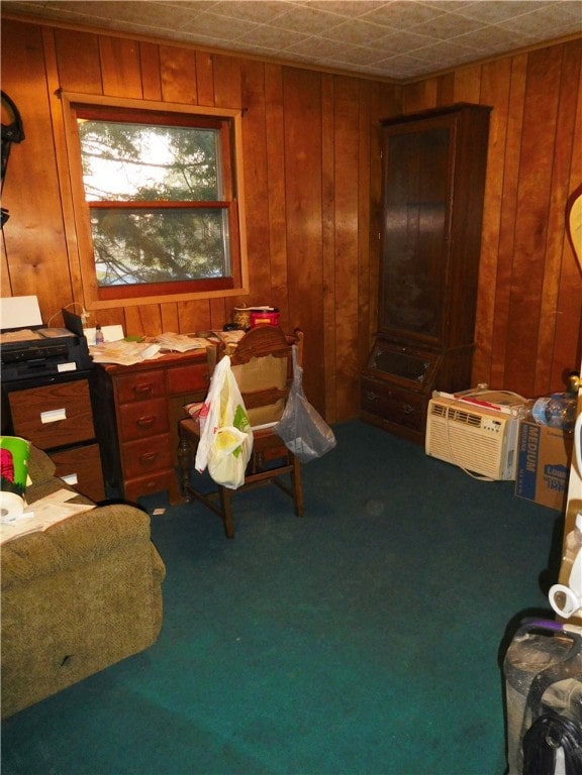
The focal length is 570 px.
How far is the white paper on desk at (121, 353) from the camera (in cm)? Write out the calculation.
Endpoints: (89, 352), (161, 353)
Real size ≈ 35.9 cm
Apparent size = √((161 - 89)² + (353 - 352)²) = 72 px
Depth = focal length × real size / apparent size = 570 × 35.9 / 72 = 284.2 cm
